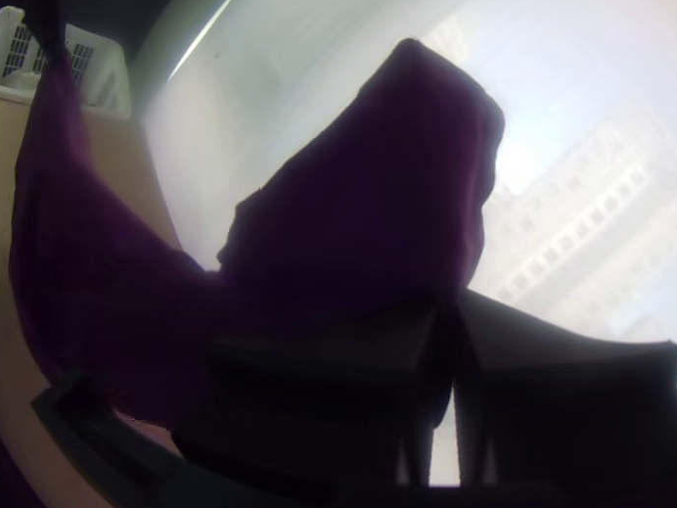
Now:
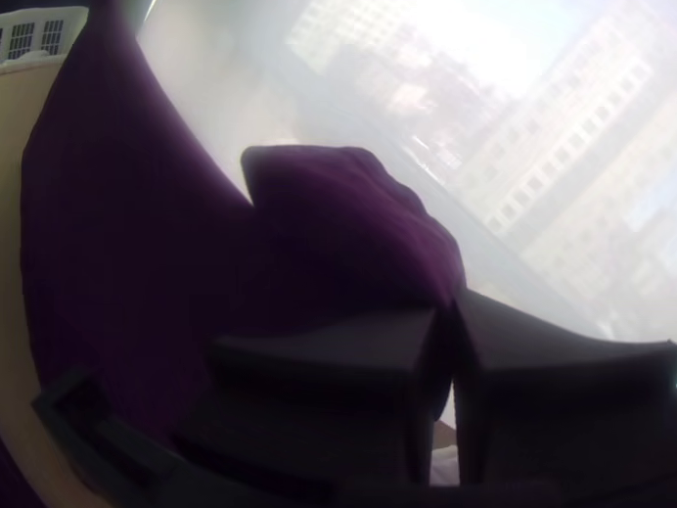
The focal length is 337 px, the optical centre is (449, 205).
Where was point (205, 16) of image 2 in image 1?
[231, 107]
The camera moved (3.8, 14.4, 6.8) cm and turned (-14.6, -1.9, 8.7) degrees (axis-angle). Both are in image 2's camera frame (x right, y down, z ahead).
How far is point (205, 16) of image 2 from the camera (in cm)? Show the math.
In image 1: (231, 107)
Lens distortion: too large to triangulate
Depth ≈ 59.0 cm
